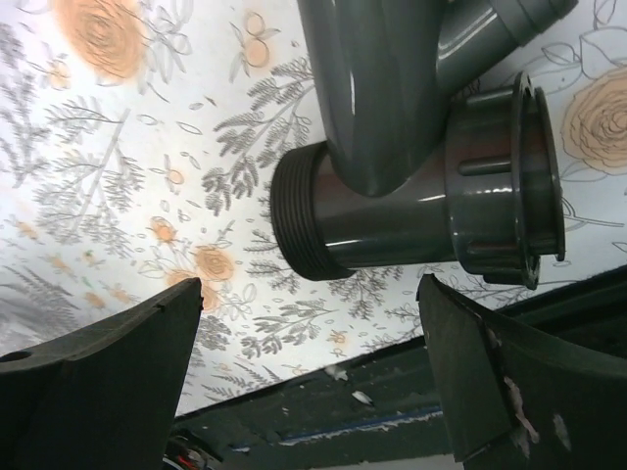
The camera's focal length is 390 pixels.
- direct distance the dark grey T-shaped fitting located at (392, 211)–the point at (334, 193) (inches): 0.8
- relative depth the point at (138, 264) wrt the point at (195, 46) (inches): 4.5
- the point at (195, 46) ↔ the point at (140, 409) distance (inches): 5.8
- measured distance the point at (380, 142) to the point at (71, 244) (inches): 10.7
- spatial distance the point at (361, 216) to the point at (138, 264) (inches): 8.3
